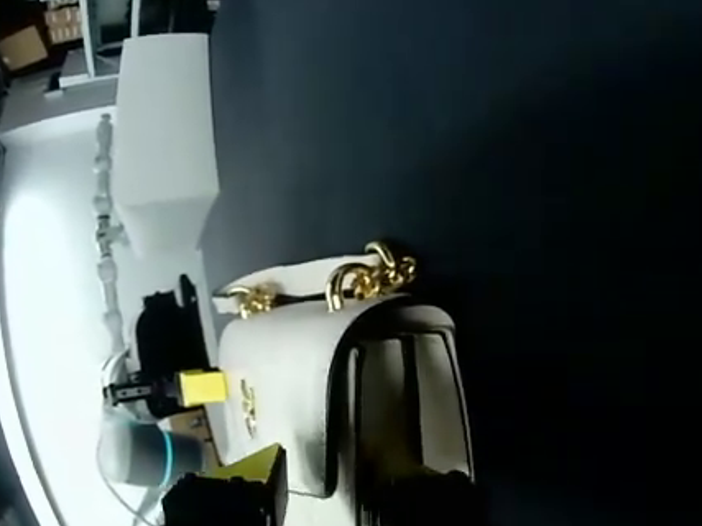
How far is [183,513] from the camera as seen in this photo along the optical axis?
0.189ft

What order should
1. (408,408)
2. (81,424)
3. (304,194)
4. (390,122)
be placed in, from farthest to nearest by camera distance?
(81,424) → (304,194) → (390,122) → (408,408)

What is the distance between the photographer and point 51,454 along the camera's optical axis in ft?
5.593

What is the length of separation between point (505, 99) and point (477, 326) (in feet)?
0.238

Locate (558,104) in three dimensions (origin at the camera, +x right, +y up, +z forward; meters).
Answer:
(0.055, 0.044, 0.074)

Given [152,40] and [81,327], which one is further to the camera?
[81,327]

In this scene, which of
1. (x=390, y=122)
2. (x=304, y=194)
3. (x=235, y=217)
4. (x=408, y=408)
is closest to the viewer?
(x=408, y=408)

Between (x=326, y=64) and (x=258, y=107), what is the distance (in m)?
0.124

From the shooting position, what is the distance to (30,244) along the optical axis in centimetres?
200.5

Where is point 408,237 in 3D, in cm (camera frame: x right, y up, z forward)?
(2.2, 1.0, 13.5)

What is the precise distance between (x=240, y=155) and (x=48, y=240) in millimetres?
2967

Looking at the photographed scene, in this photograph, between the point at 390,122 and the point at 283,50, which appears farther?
the point at 283,50

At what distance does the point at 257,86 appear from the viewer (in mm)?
274

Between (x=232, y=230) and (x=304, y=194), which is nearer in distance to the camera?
(x=304, y=194)

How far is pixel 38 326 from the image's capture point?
6.323 feet

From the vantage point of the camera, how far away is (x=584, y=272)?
0.075m

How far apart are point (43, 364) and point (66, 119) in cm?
222.3

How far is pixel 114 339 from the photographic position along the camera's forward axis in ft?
5.259

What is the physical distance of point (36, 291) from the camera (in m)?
1.972

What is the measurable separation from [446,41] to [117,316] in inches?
81.99

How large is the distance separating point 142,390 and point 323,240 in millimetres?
234

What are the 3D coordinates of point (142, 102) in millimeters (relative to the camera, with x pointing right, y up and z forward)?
(-287, 243, 395)

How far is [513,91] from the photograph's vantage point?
0.280ft
